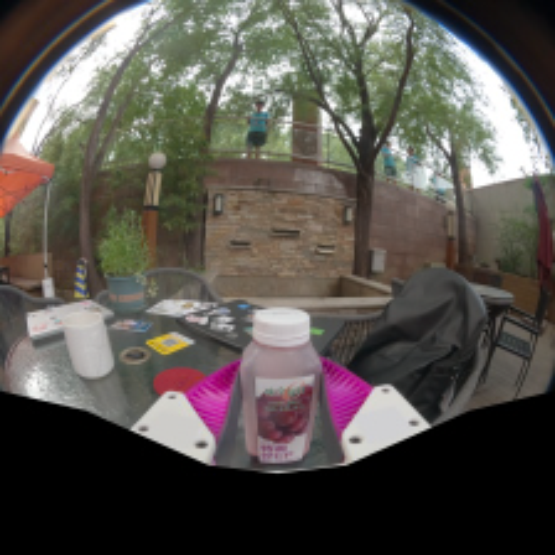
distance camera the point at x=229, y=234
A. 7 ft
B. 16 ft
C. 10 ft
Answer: C.
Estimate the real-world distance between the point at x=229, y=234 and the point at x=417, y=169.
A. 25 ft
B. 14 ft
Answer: B.
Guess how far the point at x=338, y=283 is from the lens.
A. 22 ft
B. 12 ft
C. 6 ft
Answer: B.
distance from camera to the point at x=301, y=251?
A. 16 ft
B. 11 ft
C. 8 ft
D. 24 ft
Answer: B.
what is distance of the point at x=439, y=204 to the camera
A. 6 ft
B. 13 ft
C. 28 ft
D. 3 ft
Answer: B.
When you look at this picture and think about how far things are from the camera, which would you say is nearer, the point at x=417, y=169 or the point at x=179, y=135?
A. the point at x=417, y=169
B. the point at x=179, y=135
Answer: B.
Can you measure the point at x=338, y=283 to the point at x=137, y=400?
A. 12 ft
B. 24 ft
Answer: A.
